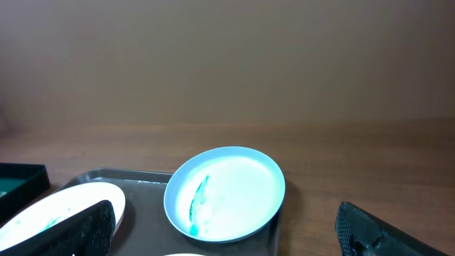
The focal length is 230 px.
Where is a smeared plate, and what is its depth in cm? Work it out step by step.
Pixel: (225, 191)
Opposite edges: (166, 214), (282, 175)
Span in the image = √((282 - 166)² + (214 - 175)²) = 122 px
True span ≈ 17.9 cm
Distance from the camera = focal length × true span / span in the image = 230 × 17.9 / 122 = 33.7 cm
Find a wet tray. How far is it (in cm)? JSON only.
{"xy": [147, 235], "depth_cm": 32.0}
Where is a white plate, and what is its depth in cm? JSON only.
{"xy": [70, 201], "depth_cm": 39.5}
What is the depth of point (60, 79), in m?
0.703
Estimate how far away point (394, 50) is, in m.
0.484
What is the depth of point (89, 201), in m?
0.393
